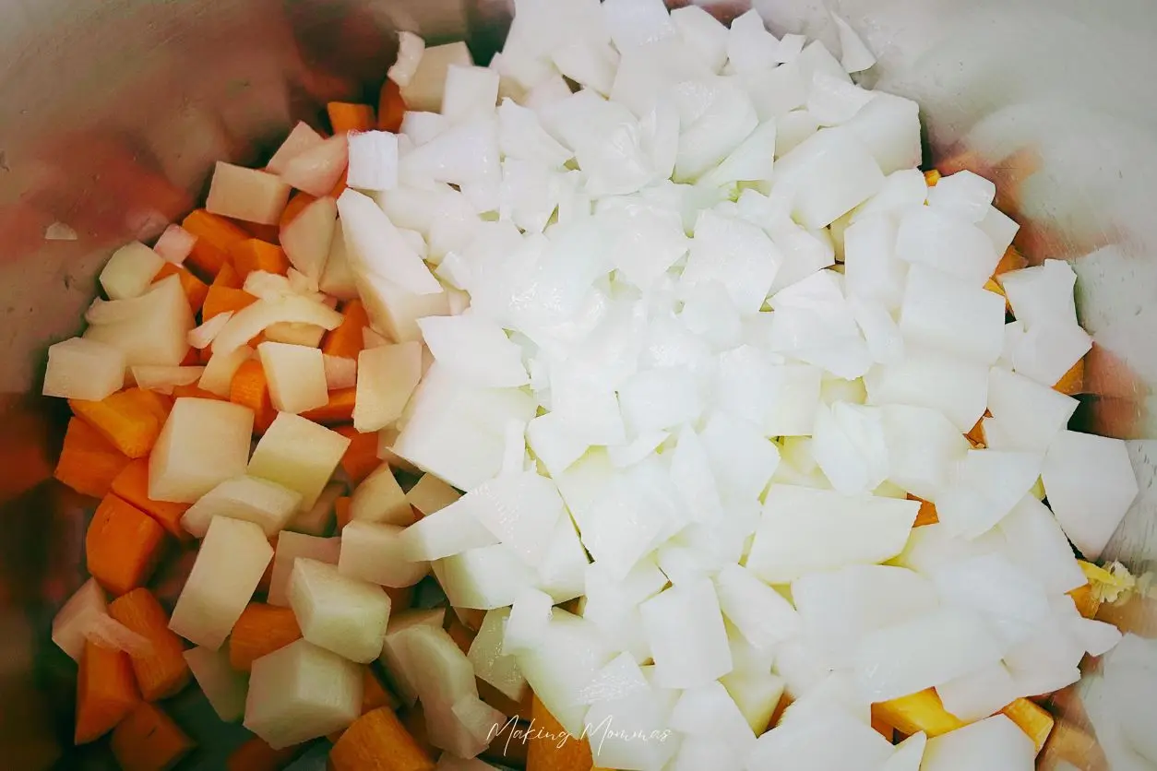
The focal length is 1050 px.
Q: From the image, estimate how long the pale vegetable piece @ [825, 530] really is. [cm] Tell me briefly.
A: Roughly 2.3cm at its longest.
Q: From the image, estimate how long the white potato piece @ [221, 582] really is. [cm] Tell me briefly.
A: Roughly 1.9cm at its longest.
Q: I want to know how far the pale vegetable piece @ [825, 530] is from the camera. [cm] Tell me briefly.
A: About 14.5cm.
